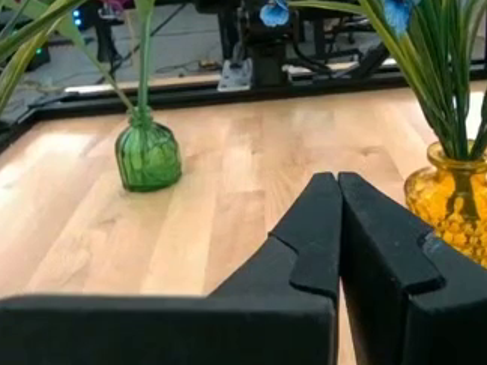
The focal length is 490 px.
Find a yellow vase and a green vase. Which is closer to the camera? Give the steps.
Yellow vase: pixel (460, 196), depth ≈ 30.4 cm
Green vase: pixel (146, 146), depth ≈ 50.5 cm
Comparison: 30.4 < 50.5
Closer to the camera: yellow vase
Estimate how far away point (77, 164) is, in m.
0.588
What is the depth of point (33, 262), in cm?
41.0
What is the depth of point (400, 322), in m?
0.062
